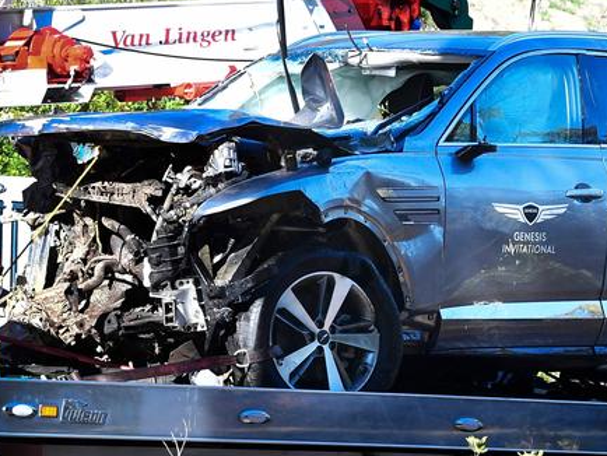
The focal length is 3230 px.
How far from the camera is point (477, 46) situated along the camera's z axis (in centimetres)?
1565

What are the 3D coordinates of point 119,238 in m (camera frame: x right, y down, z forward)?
(-0.79, 0.04, 13.86)

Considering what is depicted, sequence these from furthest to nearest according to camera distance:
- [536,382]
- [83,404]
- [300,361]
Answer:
1. [536,382]
2. [300,361]
3. [83,404]

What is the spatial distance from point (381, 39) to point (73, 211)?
2751mm

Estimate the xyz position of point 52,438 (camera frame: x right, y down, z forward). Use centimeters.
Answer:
(-90, 75, 1152)

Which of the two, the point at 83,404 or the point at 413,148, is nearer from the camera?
the point at 83,404

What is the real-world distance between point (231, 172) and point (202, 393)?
1.63m

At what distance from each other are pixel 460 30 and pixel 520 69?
10.8 feet

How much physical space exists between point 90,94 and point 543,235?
5799 mm

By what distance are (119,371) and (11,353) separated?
36.9 inches

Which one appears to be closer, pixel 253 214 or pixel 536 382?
pixel 253 214

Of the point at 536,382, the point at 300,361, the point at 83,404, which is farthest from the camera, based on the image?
the point at 536,382

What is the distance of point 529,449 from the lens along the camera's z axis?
530 inches

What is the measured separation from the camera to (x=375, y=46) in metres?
16.2

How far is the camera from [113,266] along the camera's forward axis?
13.8 m

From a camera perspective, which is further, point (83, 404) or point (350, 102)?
point (350, 102)

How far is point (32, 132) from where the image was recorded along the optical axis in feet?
43.9

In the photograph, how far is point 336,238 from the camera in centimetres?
1403

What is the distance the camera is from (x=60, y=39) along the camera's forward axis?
1963 centimetres

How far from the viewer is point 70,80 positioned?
19.7 metres

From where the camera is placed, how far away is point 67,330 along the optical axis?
13859mm

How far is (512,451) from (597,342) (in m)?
2.06

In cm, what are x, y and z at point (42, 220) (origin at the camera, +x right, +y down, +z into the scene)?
(-116, -3, 1443)
